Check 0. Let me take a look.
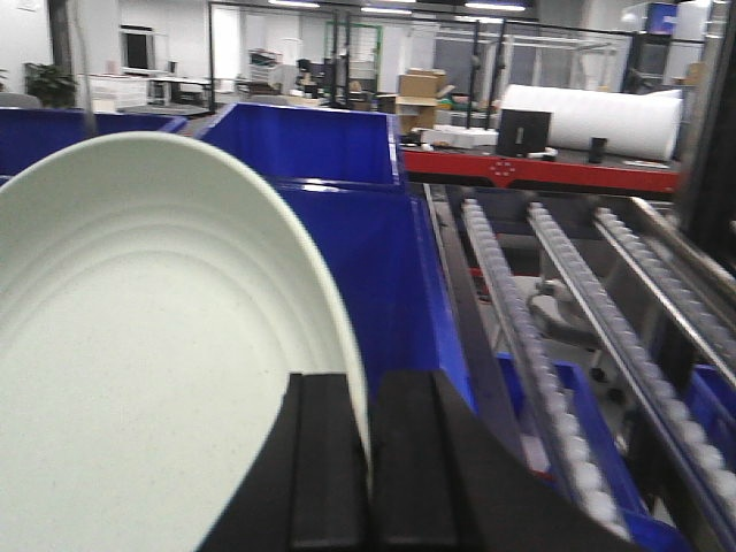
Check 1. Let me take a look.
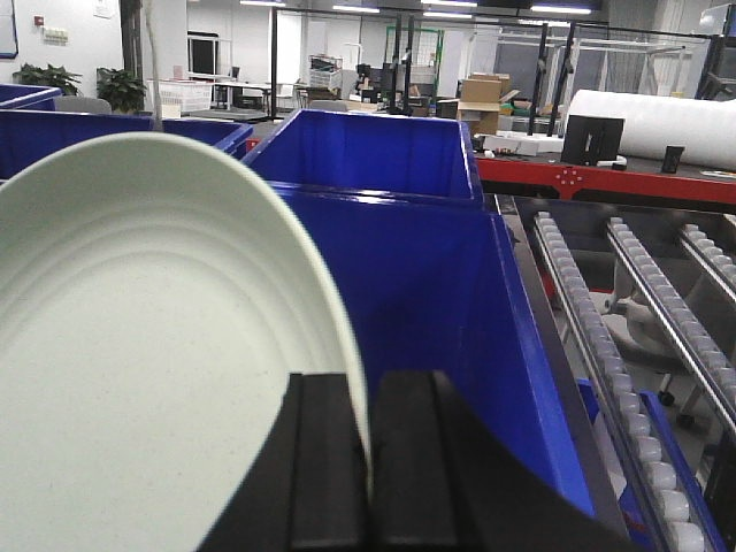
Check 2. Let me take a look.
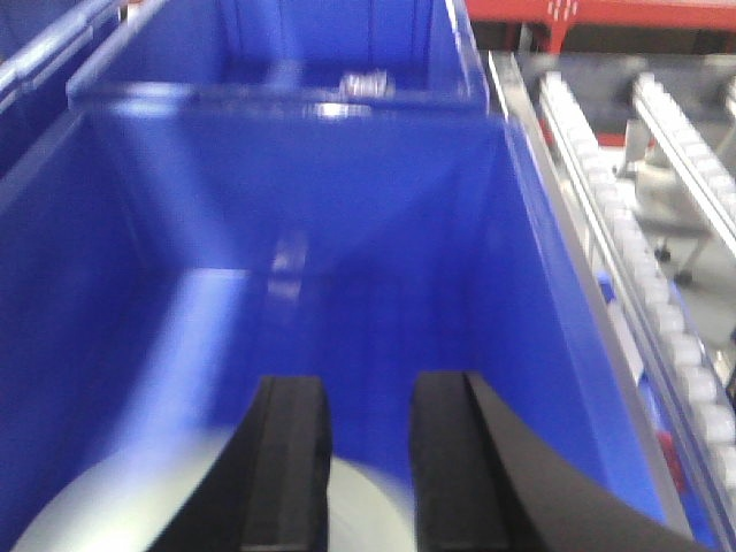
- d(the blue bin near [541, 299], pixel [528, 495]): 26.7 cm
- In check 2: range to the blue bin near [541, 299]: 32.8 cm
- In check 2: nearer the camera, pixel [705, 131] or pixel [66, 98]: pixel [66, 98]
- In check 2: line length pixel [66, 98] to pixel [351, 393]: 34.8 cm
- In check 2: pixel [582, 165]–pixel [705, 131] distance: 36.7 cm
